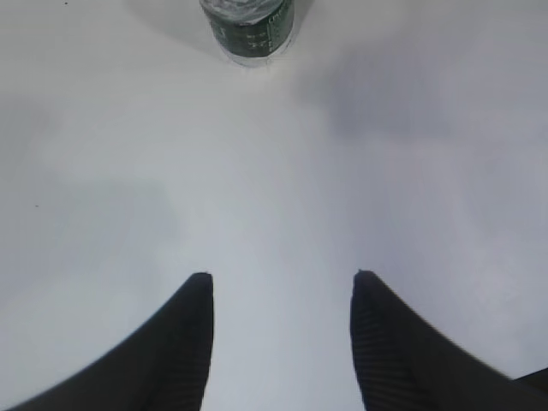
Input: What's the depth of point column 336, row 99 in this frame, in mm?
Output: 320 mm.
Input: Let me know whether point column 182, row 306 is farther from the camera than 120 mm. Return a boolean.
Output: False
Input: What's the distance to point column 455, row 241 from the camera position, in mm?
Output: 307 mm.
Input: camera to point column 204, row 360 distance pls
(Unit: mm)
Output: 106 mm.
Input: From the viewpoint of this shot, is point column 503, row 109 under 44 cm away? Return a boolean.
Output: True
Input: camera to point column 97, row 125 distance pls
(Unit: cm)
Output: 33 cm.
